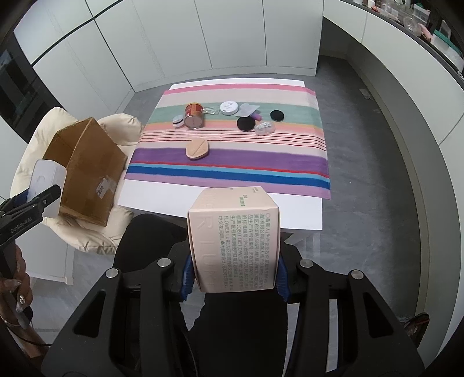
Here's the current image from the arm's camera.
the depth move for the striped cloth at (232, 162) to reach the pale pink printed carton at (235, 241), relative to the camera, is closer
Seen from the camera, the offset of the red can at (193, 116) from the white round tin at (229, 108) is 10.5 centimeters to the left, 4.2 centimeters down and 4.2 centimeters back.
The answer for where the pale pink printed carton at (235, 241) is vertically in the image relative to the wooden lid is down.
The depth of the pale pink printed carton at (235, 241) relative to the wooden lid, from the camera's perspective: closer.
